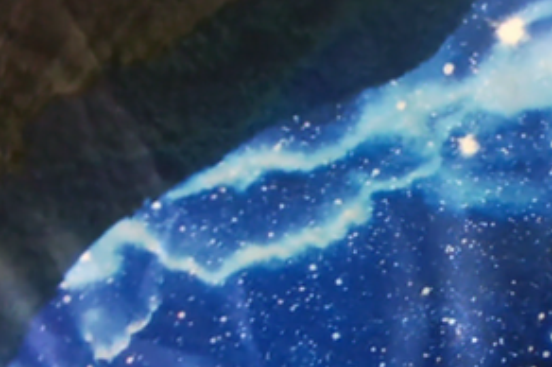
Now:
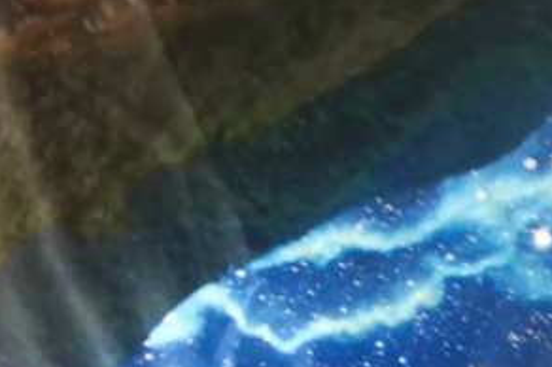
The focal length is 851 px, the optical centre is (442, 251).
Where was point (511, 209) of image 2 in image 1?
[433, 117]
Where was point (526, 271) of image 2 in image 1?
[454, 180]
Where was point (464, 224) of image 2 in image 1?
[387, 136]
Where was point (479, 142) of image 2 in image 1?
[393, 48]
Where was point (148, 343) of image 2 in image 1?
[64, 285]
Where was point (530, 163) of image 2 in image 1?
[448, 68]
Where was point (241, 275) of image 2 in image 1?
[157, 207]
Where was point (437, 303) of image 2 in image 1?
[367, 220]
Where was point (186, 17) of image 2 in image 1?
out of view
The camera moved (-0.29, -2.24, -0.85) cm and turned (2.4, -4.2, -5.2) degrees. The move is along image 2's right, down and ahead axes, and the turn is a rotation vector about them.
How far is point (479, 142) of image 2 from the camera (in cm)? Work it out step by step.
Match in image 1: (393, 48)
Lens distortion: small
Without the rotation = (393, 48) rotated by (-2.4, 4.2, 5.2) degrees = (472, 85)
Shift in y = 85 − 142 = -57 px
Pixels from centre = 85 − 251 = -166 px
Depth = (focal length × move down − pixels from centre × move ahead) ÷ shift = (851 × (-2.24) − (-166) × (-0.85)) ÷ (-57) = (-1906.24 − 141.1) ÷ (-57) = -2047.34 ÷ (-57) = 35.9 cm
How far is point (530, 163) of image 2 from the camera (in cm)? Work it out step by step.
Match in image 1: (448, 68)
Lens distortion: small
Without the rotation = (448, 68) rotated by (-2.4, 4.2, 5.2) degrees = (525, 108)
Shift in y = 108 − 163 = -55 px
Pixels from centre = 108 − 251 = -143 px
Depth = (focal length × move down − pixels from centre × move ahead) ÷ shift = (851 × (-2.24) − (-143) × (-0.85)) ÷ (-55) = (-1906.24 − 121.55) ÷ (-55) = -2027.79 ÷ (-55) = 36.9 cm
